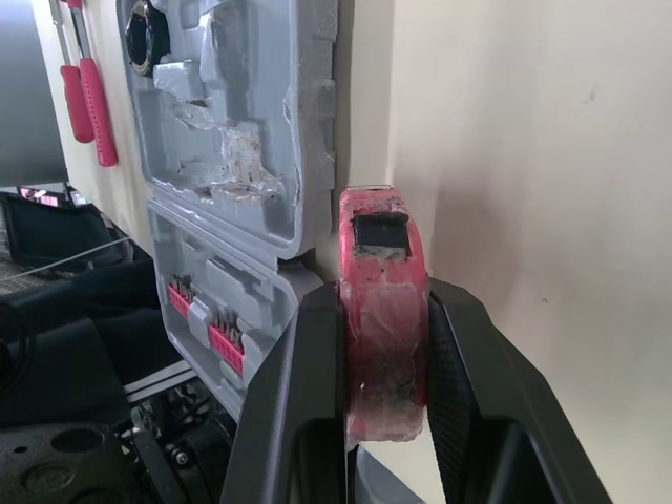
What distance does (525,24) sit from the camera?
0.10 meters

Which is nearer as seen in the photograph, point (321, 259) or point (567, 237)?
point (567, 237)

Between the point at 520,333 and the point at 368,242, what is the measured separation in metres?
0.06

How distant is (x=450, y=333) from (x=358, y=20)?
112 mm

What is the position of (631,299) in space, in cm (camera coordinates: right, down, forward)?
(6.5, 1.0, 9.1)

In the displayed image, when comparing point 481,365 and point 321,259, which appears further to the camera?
point 321,259

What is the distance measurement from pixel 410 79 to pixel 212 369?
23.2 centimetres

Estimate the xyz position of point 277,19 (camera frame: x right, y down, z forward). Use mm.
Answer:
(-23, -89, 156)

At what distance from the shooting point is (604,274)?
94 mm

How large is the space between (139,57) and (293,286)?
7.58 inches

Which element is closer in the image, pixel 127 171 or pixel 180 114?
pixel 180 114

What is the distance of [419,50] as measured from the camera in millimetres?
120

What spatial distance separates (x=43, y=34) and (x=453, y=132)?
2.494 feet

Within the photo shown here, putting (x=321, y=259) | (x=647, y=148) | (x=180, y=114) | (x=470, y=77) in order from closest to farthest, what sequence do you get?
(x=647, y=148) → (x=470, y=77) → (x=321, y=259) → (x=180, y=114)

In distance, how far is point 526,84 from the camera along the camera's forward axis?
0.10 metres

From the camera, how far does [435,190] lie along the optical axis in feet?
0.41

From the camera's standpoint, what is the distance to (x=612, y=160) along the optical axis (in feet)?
0.29

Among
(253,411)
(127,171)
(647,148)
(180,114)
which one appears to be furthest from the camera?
(127,171)

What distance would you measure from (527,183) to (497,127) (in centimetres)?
1.7

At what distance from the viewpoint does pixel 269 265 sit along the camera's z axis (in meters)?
0.18

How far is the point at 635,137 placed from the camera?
0.09m

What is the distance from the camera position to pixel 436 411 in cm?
7.3

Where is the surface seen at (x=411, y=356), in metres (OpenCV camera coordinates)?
(0.013, 0.019, 0.076)
